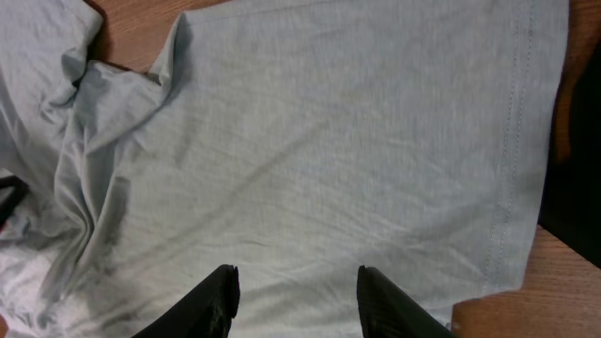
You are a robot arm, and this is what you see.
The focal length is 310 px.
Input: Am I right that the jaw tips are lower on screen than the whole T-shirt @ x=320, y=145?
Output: yep
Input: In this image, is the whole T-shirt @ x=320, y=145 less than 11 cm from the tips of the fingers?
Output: nope
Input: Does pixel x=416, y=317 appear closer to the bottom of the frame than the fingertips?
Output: yep
